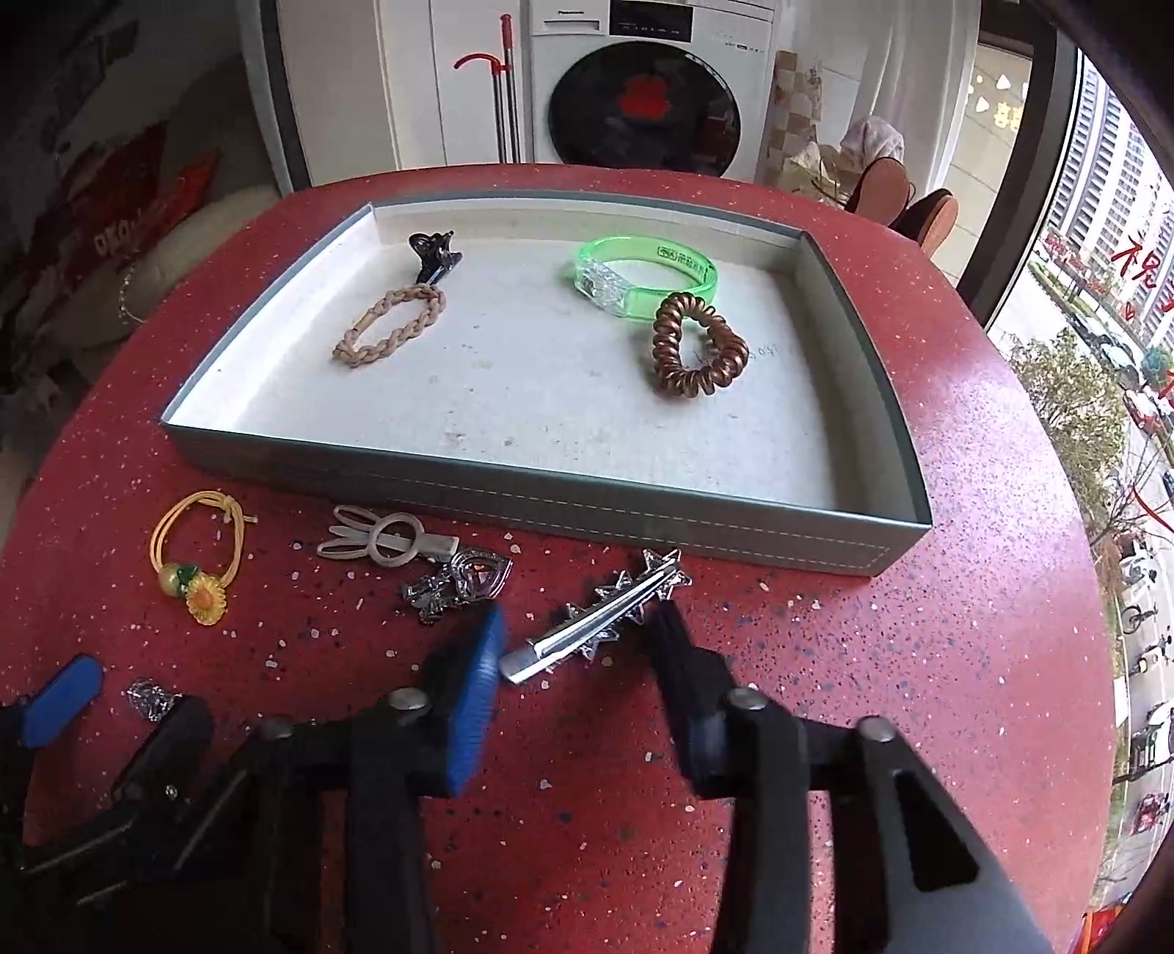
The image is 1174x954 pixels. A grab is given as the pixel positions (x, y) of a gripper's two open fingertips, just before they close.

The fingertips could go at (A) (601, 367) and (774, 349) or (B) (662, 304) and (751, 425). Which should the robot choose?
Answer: A

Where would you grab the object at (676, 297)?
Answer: [[624, 354], [756, 360]]

